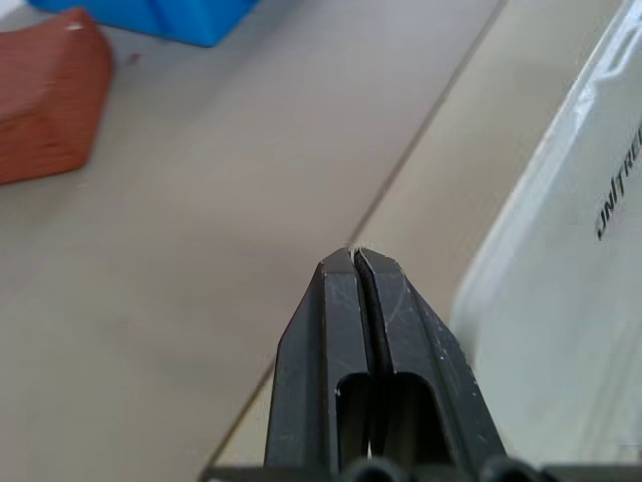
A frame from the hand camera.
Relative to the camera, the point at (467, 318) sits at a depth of 2.8 in.
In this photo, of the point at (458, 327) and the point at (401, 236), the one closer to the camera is the point at (458, 327).
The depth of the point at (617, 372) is 5.4 in.
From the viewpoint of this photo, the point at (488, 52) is 9.6 in away.
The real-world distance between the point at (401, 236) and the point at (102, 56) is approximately 8.6 in.
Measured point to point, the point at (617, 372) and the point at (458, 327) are 4.2 in apart.
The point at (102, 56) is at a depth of 9.8 in.
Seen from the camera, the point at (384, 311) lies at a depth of 2.7 in.
